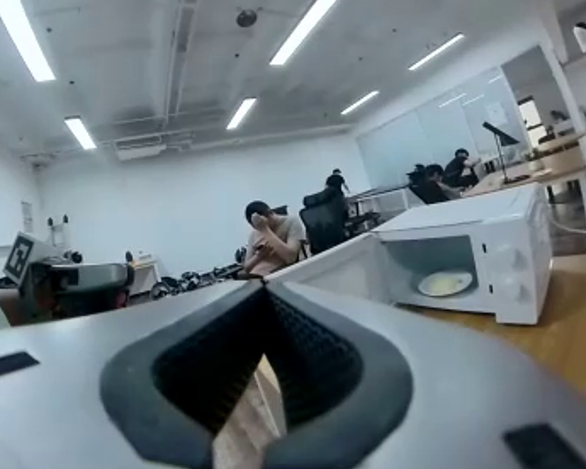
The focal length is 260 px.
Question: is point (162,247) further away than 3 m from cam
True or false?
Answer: True

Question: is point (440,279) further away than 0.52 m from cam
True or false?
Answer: True

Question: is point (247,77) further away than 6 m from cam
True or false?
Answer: False

